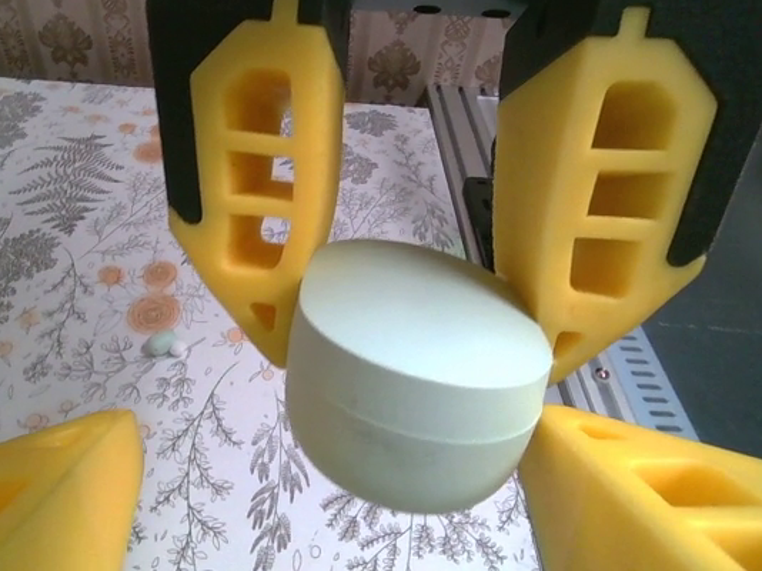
- width (the pale green charging case): 36 millimetres.
- viewer distance to the pale green charging case: 69 millimetres.
- distance from the pale green charging case at pixel (411, 379) to the small whitish earbud at pixel (164, 346): 349 millimetres.
